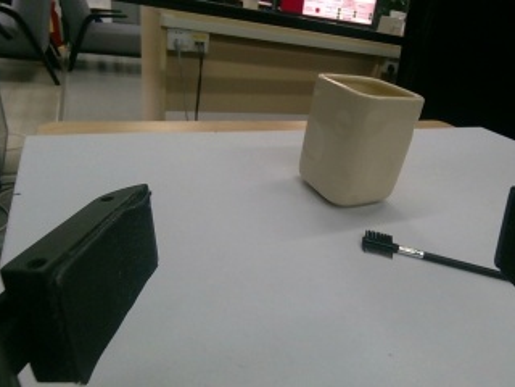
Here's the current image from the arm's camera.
What's the depth of the thing at (271, 73) in this frame? Roughly is fine. Reply in plain English. The distance from the camera to the thing at (271, 73) comes out to 69 in.
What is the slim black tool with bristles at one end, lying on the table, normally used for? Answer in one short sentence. It is normally used for brushing, such as grooming eyebrows or lashes.
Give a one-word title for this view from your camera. Tabletop
To pick up the cup at (358, 137), how wide is it across? Roughly is fine. Reply in plain English. A gripper closing on the cup at (358, 137) needs an opening of about 4 in.
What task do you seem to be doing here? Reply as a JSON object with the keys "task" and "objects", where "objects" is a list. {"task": "tabletop manipulation, possibly picking up the brush and putting it in the cup", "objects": ["brush", "cup"]}
